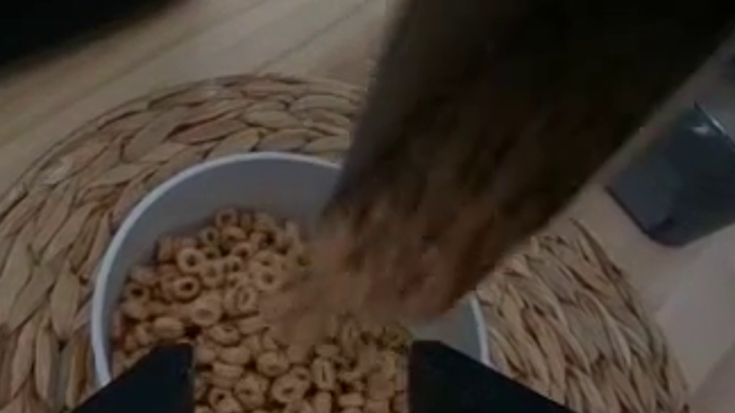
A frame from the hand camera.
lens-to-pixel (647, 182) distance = 46.3 centimeters
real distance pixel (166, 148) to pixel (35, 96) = 7.4 centimeters
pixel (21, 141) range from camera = 34.7 centimeters
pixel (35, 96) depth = 36.2 centimeters
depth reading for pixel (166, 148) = 36.9 centimeters
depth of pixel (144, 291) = 28.8 centimeters
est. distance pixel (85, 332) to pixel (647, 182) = 33.2 centimeters
